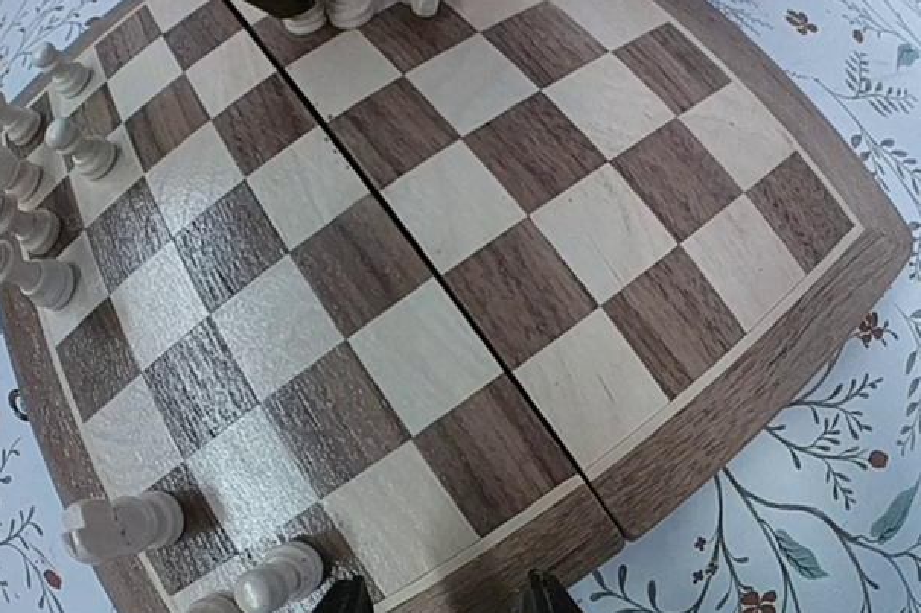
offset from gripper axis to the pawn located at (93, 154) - 12.1 centimetres to the left, 8.1 centimetres up
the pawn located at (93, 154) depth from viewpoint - 14.7 centimetres
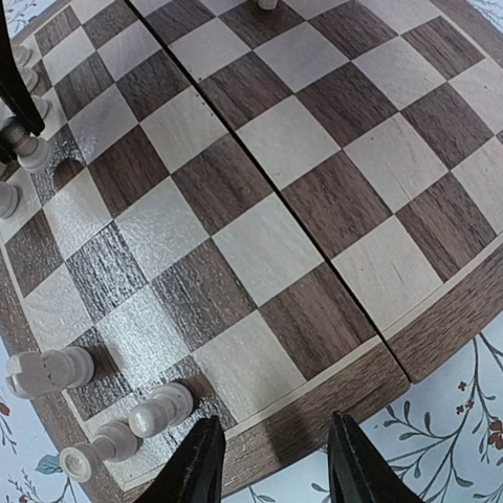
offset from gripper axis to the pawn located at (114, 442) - 5.8 centimetres to the left, 2.3 centimetres down
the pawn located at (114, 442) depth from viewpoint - 10.9 centimetres
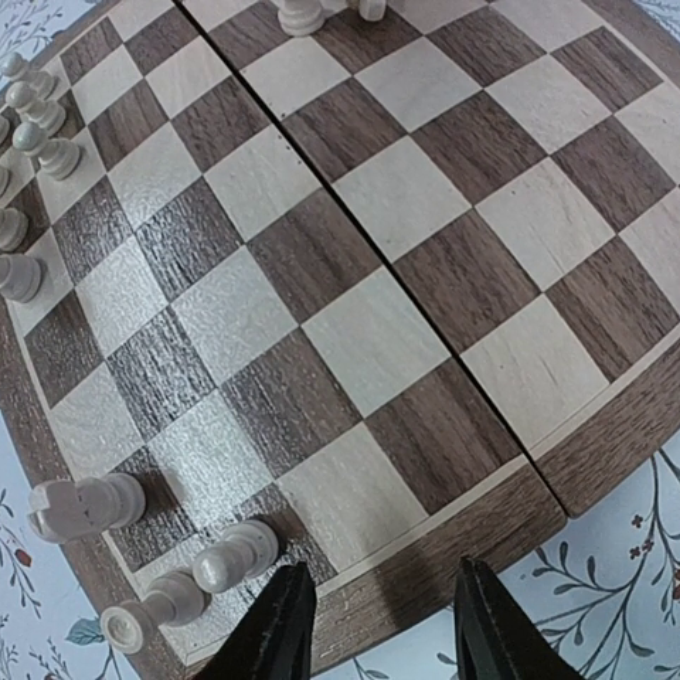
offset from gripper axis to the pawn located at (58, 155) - 11.8 centimetres to the left, 8.7 centimetres up
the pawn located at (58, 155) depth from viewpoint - 14.4 centimetres
